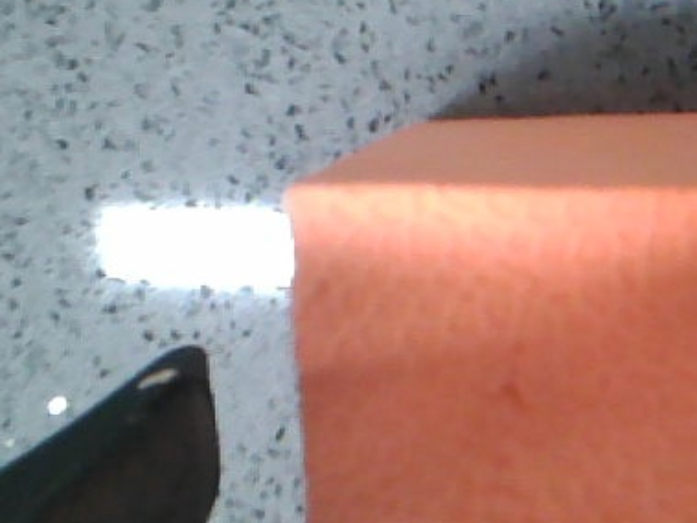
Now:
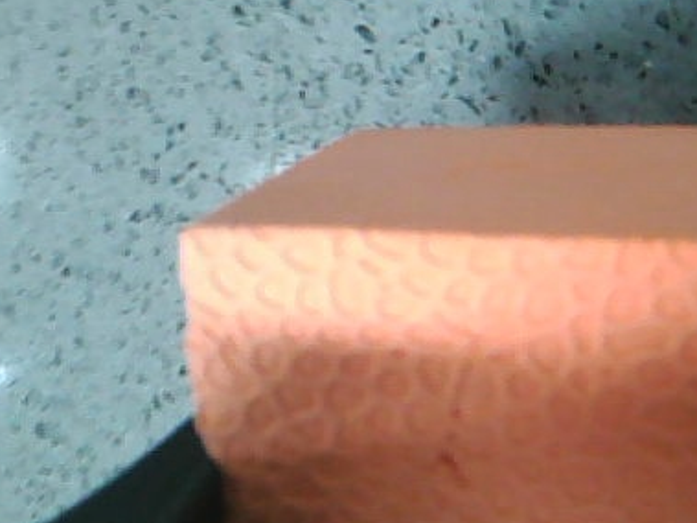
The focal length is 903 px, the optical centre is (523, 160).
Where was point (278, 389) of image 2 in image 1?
moved
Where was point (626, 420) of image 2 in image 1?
moved
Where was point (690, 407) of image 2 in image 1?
moved
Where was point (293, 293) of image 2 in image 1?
moved
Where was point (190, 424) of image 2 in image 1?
on the gripper
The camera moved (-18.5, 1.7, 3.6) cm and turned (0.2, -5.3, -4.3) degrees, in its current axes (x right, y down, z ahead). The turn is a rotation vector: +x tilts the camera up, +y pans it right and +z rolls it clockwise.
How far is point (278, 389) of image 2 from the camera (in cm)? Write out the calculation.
In image 1: it moved, so can't triangulate
Depth ≈ 8.5 cm
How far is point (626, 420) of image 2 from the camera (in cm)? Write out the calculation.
In image 1: it moved, so can't triangulate
Depth ≈ 8.1 cm
